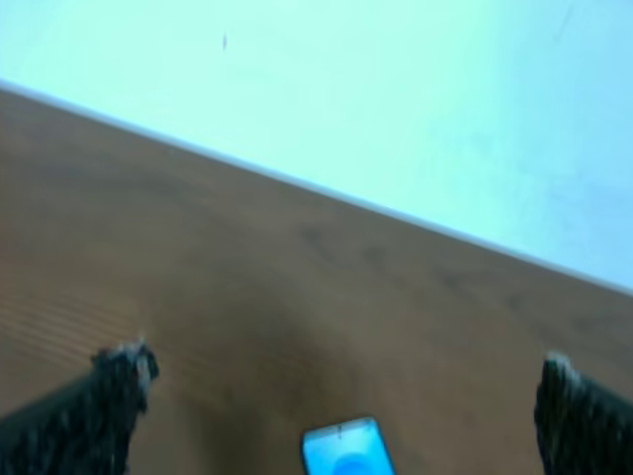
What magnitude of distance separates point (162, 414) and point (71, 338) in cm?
11.4

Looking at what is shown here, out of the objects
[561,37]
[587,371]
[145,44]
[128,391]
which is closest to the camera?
[128,391]

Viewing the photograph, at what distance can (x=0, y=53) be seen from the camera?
617mm

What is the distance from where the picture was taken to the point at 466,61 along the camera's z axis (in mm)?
486

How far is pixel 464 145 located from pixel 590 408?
0.521m

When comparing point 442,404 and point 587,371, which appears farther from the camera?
point 587,371

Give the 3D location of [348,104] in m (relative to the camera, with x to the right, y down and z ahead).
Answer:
(0.042, -0.171, 0.552)

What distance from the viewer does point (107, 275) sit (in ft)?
1.514

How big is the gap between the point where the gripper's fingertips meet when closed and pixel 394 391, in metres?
0.370

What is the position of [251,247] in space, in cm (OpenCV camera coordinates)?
(-7.9, 1.2, 53.2)

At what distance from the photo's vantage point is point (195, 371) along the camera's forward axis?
408 mm

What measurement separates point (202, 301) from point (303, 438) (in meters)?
0.176

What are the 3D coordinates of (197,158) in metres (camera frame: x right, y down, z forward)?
(-0.171, -0.113, 0.631)

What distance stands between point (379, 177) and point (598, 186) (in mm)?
296

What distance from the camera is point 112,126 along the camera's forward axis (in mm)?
640

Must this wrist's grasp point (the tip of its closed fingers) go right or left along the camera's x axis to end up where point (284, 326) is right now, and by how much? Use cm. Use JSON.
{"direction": "left", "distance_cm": 3.9}

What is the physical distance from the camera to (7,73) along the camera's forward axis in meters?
0.636

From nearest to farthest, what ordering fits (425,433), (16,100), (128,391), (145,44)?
(128,391) < (425,433) < (145,44) < (16,100)

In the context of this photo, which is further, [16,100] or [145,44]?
[16,100]

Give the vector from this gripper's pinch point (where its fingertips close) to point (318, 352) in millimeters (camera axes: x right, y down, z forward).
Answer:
(-3, 87, 353)

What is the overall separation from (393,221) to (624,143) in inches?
12.25

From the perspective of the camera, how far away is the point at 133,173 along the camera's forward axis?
580 mm

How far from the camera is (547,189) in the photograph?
0.567m

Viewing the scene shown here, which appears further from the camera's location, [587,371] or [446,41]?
[587,371]

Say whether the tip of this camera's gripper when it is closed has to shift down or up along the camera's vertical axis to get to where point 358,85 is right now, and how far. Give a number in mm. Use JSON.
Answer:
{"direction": "up", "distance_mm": 224}

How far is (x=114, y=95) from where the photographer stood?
2.041 feet

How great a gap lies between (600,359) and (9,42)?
0.893m
